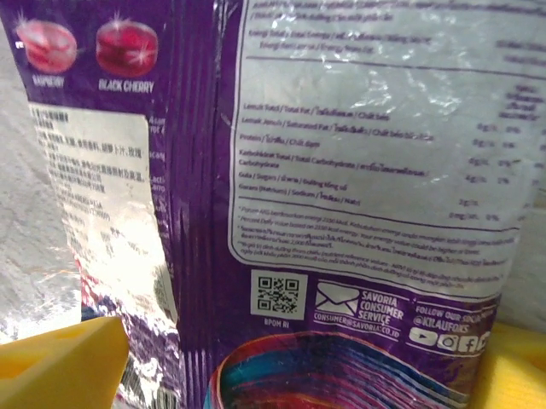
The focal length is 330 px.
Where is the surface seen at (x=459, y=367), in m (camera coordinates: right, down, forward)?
(0.040, 0.035, 0.070)

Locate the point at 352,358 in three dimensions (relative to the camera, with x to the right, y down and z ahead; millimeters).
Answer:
(18, 35, 75)

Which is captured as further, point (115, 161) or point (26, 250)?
point (26, 250)

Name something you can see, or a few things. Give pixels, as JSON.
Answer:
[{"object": "purple packet", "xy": [341, 196]}]

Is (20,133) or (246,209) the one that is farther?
(20,133)

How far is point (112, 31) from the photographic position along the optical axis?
0.07 metres

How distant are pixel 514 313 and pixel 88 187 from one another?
114 millimetres

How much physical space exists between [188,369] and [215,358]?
0.01 metres

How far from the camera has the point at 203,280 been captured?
0.08 meters

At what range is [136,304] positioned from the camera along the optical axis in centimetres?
9.4

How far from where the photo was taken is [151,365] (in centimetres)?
9.9

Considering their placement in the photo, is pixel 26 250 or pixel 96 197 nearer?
pixel 96 197

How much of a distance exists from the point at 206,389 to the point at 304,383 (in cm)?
2.8

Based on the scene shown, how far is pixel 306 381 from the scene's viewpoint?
81 millimetres

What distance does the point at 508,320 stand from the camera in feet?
0.28

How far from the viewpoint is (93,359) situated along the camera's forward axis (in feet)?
0.26

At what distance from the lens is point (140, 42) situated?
0.07 meters

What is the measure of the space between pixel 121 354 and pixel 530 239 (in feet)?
0.36
